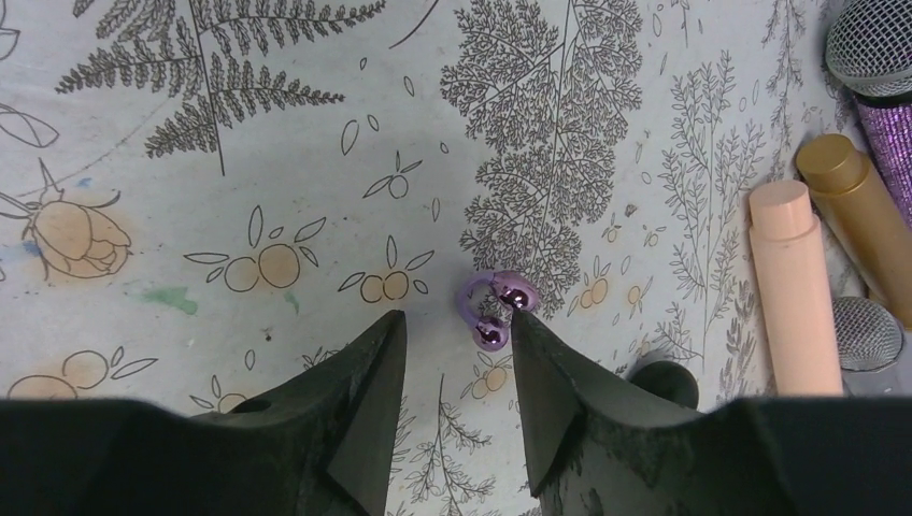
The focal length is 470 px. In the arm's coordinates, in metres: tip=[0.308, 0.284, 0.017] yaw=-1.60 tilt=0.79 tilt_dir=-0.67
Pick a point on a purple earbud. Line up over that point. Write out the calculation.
Purple earbud: at (514, 290)
Where the gripper would land: (437, 307)
Offset right in the image ≈ 0.023 m
Offset up in the image ≈ 0.006 m
Image right, in the arm's axes = (cos(yaw), sin(yaw)) = (cos(-1.60), sin(-1.60)) = (-0.029, -1.000)
Image up, in the arm's axes = (-sin(yaw), cos(yaw)) = (1.000, -0.029)
Move = offset right * image right + offset up * image up = 0.023 * (-0.029, -1.000) + 0.006 * (1.000, -0.029) = (0.005, -0.023) m
Target = tip + move = (0.308, 0.284) + (0.005, -0.023) = (0.313, 0.261) m
Distance to move = sqrt(0.005^2 + (-0.023)^2) = 0.024 m
Lined up already (within 0.02 m)? 0.024 >= 0.02, so no
